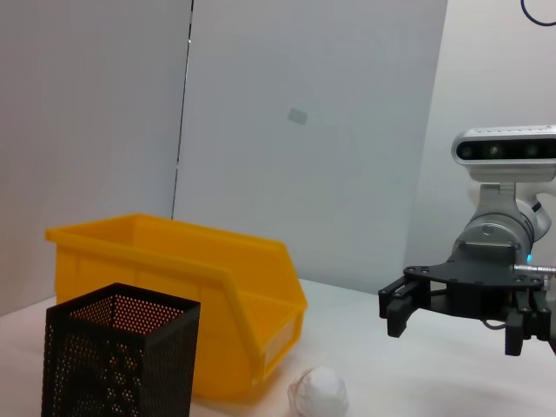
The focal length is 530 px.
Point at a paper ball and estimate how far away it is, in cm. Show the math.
Position in the image: (319, 393)
Endpoints: (287, 391), (346, 391)
Apparent size = 346 - 287 = 59 px
True size: about 5.0 cm
Distance = focal length * true size / apparent size = 530 * 5.0 / 59 = 44.9 cm
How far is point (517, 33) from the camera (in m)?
1.76
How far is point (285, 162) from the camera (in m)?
0.89
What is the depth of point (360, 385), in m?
0.53
